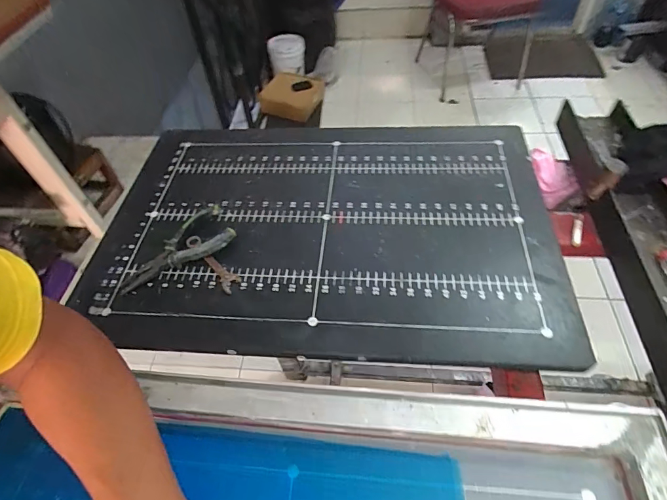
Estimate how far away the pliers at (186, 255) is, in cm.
52.1
